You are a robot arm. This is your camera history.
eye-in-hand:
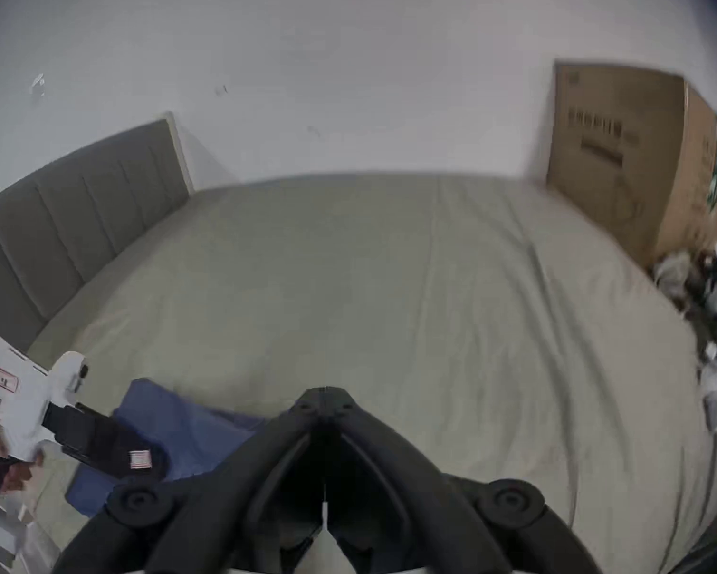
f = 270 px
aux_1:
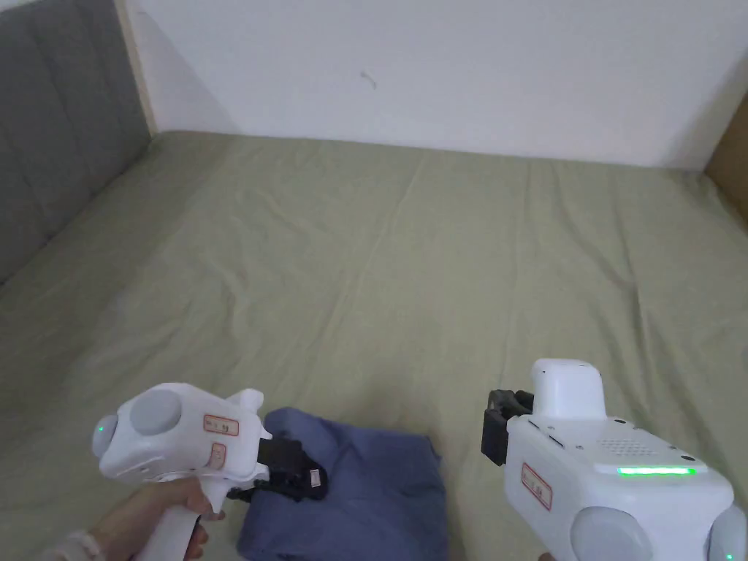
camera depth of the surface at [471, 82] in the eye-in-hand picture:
69.8 centimetres.
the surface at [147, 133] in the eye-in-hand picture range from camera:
65.3 centimetres.
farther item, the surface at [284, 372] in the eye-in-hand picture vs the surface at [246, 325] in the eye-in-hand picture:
The surface at [246, 325] in the eye-in-hand picture.
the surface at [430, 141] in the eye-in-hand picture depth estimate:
84.9 centimetres.
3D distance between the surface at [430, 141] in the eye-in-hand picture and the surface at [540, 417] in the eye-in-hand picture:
89.5 centimetres.
